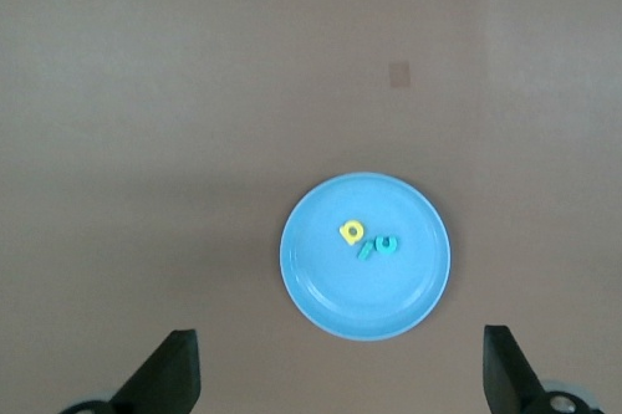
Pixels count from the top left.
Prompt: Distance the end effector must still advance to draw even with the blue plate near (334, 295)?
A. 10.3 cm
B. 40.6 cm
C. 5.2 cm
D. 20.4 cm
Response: B

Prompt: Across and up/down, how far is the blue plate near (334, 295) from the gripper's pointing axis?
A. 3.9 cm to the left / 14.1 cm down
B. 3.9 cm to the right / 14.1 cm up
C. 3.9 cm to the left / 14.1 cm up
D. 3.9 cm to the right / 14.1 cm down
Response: A

